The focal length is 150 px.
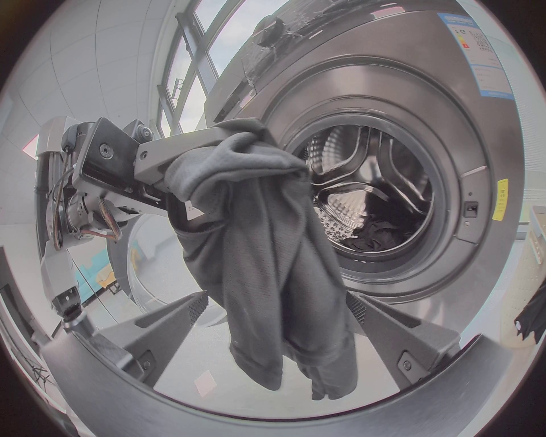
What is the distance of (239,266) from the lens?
9.1 centimetres

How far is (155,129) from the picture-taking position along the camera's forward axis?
2516 millimetres

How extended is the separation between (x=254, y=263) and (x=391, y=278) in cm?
28.9

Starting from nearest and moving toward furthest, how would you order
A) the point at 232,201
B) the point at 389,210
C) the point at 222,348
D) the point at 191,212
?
the point at 232,201
the point at 191,212
the point at 389,210
the point at 222,348

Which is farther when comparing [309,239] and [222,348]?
[222,348]

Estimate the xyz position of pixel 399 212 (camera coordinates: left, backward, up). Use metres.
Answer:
(-0.416, -0.398, 0.021)

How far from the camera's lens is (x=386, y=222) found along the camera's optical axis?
324mm

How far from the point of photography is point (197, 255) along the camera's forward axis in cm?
11.4

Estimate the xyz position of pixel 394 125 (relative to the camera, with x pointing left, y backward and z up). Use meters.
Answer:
(-0.145, -0.128, 0.112)

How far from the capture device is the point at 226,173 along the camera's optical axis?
68mm

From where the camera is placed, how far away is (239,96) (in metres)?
0.24

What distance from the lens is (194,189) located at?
6.9 centimetres

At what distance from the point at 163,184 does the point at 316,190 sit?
0.58 metres

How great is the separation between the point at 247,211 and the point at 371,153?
464mm

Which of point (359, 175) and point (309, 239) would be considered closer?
point (309, 239)

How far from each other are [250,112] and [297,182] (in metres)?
0.26

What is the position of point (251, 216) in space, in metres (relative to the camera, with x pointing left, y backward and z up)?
(0.014, -0.090, 0.001)

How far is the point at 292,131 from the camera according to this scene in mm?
231

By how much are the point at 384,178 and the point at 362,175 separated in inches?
2.85

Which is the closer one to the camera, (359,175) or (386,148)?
(386,148)

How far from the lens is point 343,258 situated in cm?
34.5

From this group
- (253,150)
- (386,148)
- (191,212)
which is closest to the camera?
(253,150)

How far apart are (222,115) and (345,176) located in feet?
1.41
